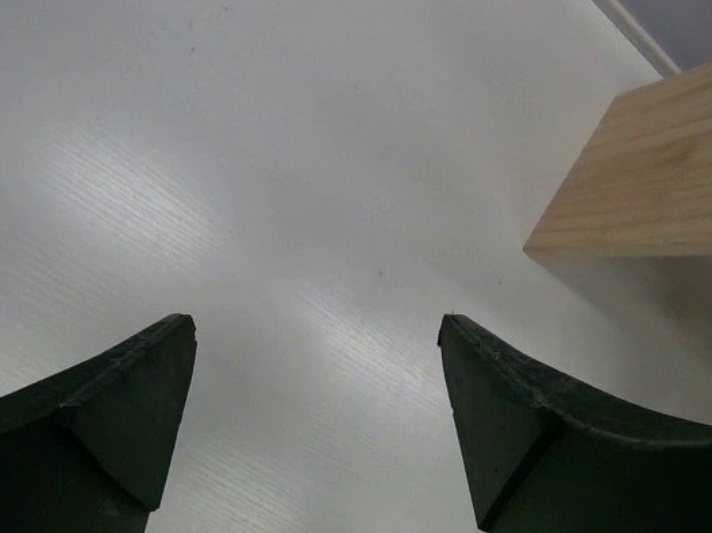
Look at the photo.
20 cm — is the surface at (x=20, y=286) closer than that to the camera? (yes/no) no
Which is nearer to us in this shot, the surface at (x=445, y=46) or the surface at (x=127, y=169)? surface at (x=127, y=169)
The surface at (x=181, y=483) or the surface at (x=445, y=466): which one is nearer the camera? surface at (x=181, y=483)
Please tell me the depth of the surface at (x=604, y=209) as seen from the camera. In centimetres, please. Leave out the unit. 44.5
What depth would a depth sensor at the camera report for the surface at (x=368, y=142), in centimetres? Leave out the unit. 44.7
